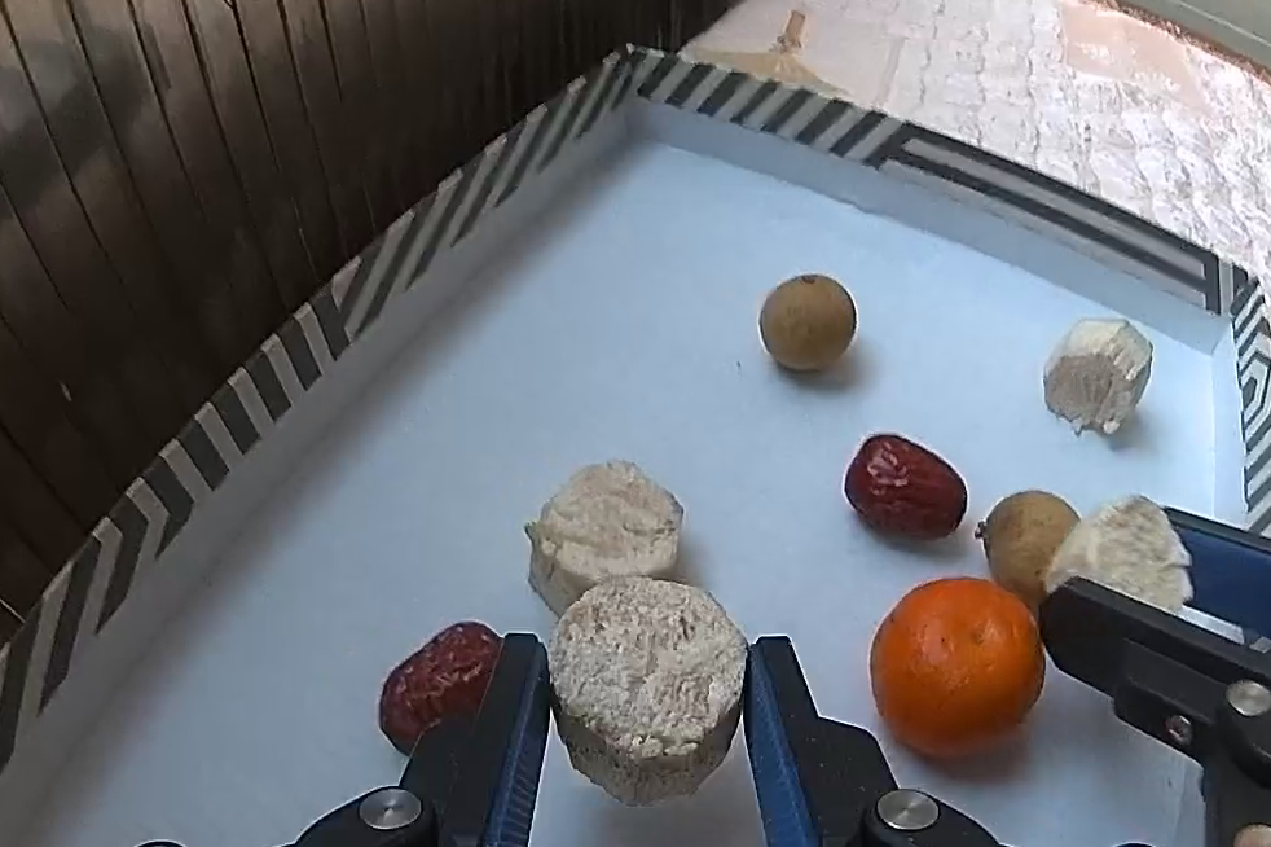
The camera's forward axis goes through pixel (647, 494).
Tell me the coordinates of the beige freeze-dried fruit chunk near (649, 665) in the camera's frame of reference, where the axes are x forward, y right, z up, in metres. (0.111, 0.001, -0.027)
